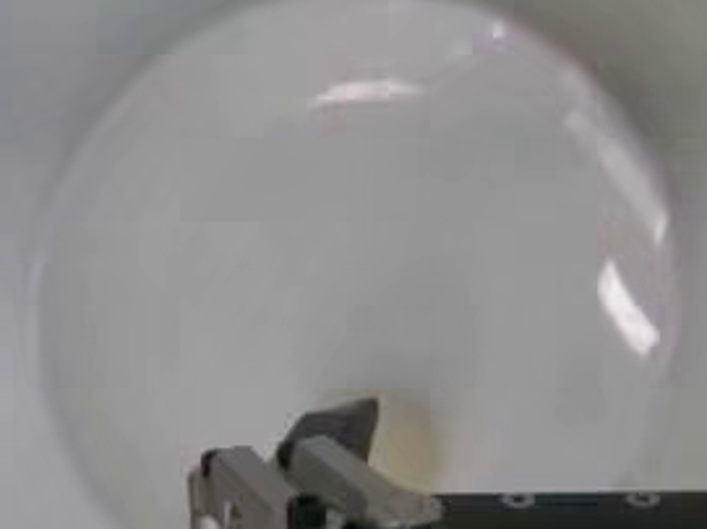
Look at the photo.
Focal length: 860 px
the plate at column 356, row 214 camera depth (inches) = 16.9
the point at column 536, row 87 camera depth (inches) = 16.3
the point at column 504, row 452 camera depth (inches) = 17.8
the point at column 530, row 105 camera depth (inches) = 16.5
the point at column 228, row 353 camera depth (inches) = 17.1
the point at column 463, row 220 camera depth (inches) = 17.1
